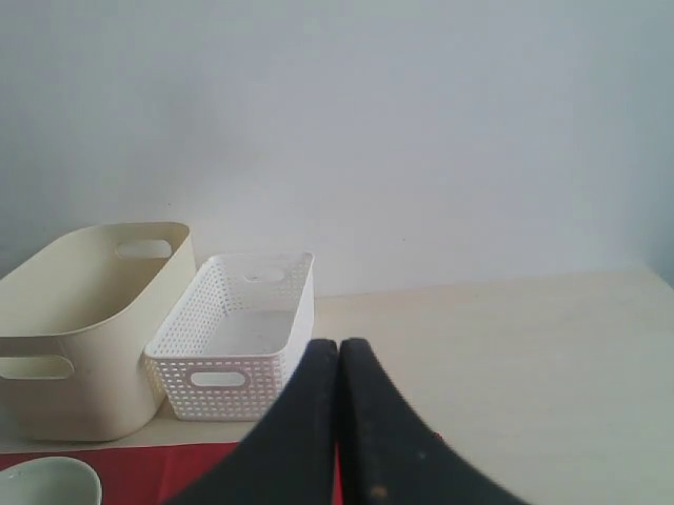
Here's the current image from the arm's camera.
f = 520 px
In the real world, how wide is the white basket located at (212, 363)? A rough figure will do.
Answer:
17 cm
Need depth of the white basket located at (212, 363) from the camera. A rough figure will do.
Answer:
49 cm
